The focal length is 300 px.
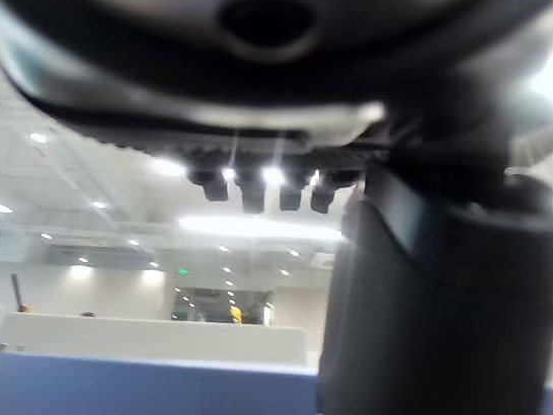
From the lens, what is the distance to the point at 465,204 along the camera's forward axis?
54 mm

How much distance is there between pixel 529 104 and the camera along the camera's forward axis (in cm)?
5.1

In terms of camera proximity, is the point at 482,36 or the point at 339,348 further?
the point at 339,348

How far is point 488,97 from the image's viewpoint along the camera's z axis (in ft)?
0.168

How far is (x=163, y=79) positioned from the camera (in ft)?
0.157

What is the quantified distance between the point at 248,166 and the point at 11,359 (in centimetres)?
25.2

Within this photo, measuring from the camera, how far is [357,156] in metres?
0.061

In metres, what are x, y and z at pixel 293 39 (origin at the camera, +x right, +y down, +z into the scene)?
(0.002, -0.025, 0.046)

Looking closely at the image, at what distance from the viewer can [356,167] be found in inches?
2.54

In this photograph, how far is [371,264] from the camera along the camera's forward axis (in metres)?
0.063

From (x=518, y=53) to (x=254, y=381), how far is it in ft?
0.619

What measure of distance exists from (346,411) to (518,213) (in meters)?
0.052

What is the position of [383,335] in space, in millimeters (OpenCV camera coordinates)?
(21, 25, 58)

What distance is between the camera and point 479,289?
50mm

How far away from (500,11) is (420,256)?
0.126 feet

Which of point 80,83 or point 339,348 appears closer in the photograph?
point 80,83

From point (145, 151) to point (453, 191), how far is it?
60 millimetres

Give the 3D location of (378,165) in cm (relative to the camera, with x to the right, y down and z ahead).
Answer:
(2.1, -0.9, 6.3)

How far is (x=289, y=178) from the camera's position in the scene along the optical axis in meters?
0.078
